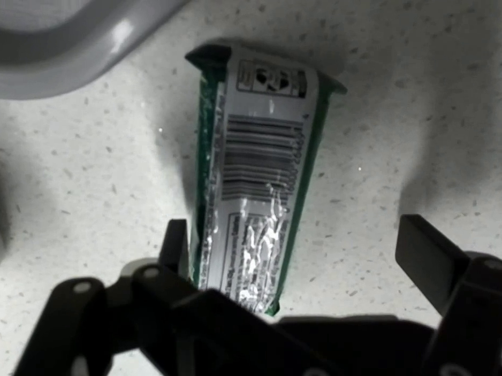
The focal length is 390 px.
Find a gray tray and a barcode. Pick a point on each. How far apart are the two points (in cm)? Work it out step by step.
Gray tray: pixel (14, 48), depth ~ 13.5 cm
Barcode: pixel (264, 140), depth ~ 13.3 cm
Offset across the image ~ 9.2 cm
Depth offset = 13.5 - 13.3 = 0.2 cm
Straight-line distance = sqrt(offset across the image**2 + depth offset**2) = sqrt(9.2**2 + 0.2**2) = 9.2 cm
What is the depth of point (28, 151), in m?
0.164
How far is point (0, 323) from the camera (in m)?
0.215
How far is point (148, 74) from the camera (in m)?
0.146
